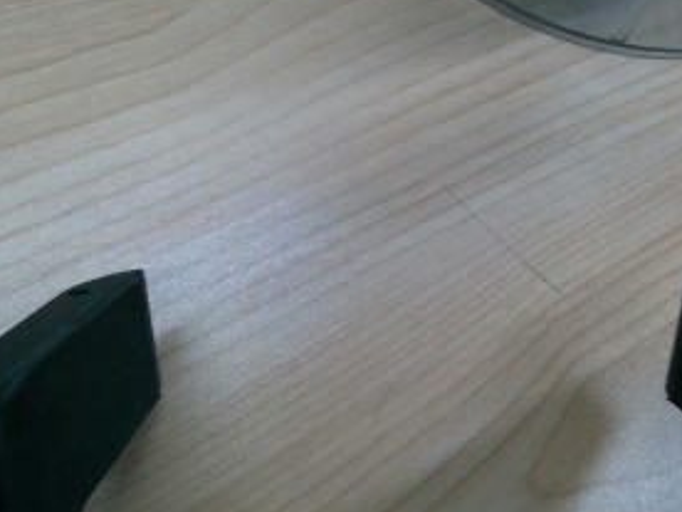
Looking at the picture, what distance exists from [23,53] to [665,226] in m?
0.153

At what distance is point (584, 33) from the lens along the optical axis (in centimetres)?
14.1

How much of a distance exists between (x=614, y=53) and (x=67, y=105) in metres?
0.137

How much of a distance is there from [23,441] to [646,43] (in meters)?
0.163

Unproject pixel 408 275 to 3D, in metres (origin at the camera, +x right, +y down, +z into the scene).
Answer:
(0.014, 0.004, 0.111)

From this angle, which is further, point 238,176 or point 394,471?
point 238,176

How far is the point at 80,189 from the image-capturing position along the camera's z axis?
0.113 m

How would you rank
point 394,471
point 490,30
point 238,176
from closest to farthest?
point 394,471 → point 238,176 → point 490,30

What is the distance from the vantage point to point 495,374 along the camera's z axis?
105 mm

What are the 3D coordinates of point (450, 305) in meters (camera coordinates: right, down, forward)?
(0.023, 0.010, 0.110)

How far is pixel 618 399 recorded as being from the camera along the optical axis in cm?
10.5

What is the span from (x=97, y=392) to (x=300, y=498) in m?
0.041

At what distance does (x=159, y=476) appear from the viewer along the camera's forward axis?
93mm

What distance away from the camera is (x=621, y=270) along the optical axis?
0.116 m

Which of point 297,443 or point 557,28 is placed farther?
point 557,28

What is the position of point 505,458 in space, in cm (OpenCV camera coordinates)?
(3.1, 3.8, 9.8)

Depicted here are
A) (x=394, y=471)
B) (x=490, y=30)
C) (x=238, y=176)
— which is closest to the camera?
(x=394, y=471)

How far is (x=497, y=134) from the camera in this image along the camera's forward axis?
5.02 inches

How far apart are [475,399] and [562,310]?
0.028 metres

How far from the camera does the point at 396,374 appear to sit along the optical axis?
0.103 meters

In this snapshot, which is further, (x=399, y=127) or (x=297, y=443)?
(x=399, y=127)

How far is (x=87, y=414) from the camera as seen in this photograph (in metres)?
0.069
